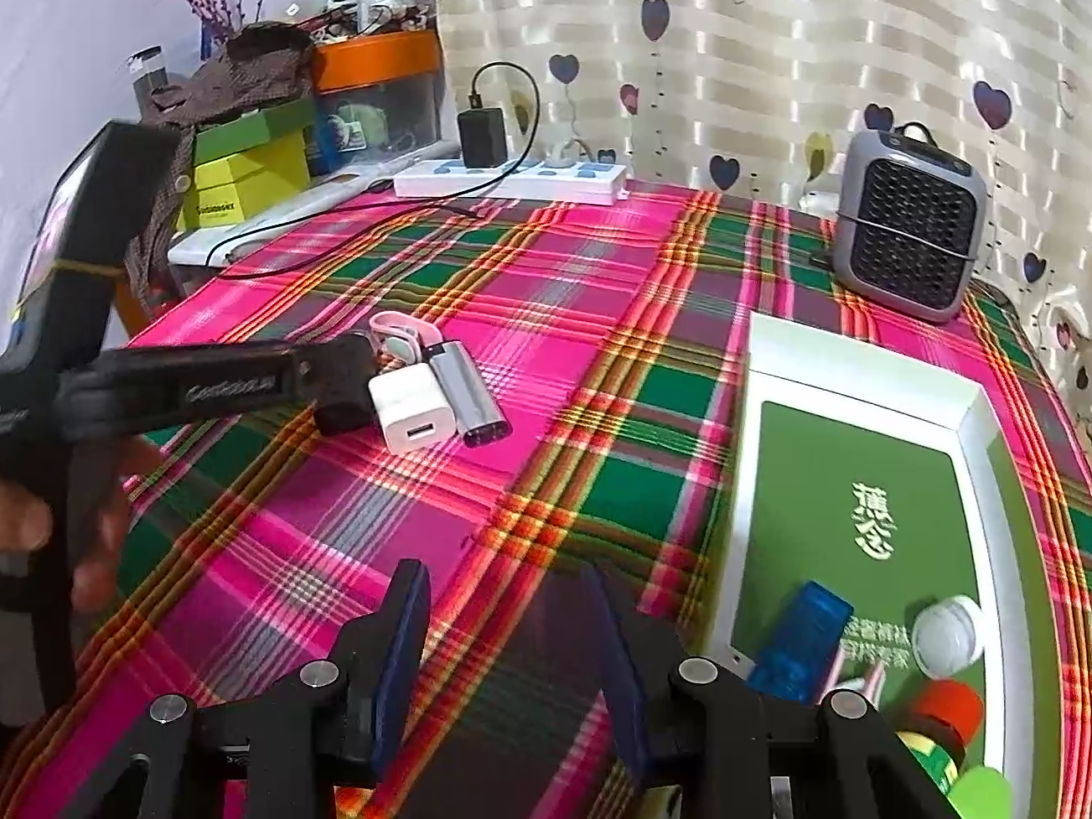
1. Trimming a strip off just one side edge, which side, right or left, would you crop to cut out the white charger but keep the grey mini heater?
left
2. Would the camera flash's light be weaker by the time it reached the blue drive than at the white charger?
no
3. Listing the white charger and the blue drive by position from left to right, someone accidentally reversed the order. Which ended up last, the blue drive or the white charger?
the white charger
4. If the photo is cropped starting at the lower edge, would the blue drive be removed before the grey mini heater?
yes
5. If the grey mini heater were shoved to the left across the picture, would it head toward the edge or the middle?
the middle
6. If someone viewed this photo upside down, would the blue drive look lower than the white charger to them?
no
